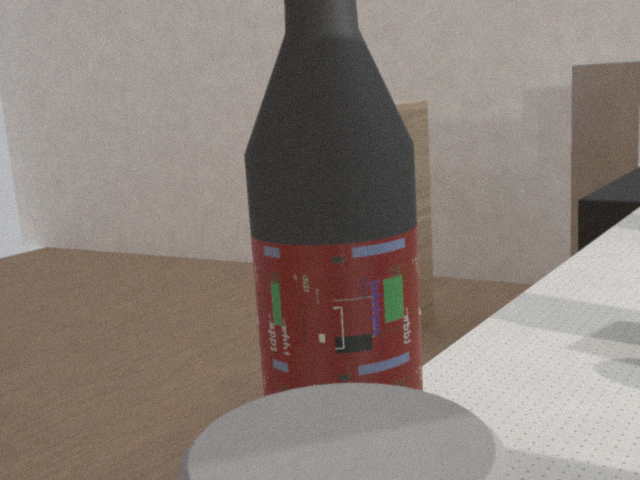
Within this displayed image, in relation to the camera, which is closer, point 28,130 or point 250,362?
point 250,362

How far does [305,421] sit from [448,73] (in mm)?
3390

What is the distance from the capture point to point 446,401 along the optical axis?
6.34 inches

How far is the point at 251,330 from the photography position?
300.1cm

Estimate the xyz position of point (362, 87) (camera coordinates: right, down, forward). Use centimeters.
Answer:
(1.8, -6.3, 30.5)

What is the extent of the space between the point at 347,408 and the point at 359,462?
2.4cm

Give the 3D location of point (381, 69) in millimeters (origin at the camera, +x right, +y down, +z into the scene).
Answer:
(295, -819, 3554)

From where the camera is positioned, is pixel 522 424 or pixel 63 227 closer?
pixel 522 424

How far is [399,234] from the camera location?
313 mm

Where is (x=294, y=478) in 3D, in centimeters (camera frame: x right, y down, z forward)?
(-0.5, 4.3, 13.3)

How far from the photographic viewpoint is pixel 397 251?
313 millimetres

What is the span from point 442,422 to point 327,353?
16.2cm

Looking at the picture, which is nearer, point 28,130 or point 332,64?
point 332,64

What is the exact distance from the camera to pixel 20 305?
3.59 m

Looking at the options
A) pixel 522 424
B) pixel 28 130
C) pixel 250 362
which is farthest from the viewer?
pixel 28 130

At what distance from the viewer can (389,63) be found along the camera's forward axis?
3527mm

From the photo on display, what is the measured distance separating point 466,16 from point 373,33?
462 millimetres

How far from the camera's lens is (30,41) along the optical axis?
4.68 metres

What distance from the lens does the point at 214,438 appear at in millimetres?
151

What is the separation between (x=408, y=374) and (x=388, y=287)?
0.143 feet

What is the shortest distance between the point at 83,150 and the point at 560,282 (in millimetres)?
4301

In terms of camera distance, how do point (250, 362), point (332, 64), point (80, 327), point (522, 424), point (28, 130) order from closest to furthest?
point (332, 64) → point (522, 424) → point (250, 362) → point (80, 327) → point (28, 130)

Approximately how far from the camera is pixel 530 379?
52.7 cm
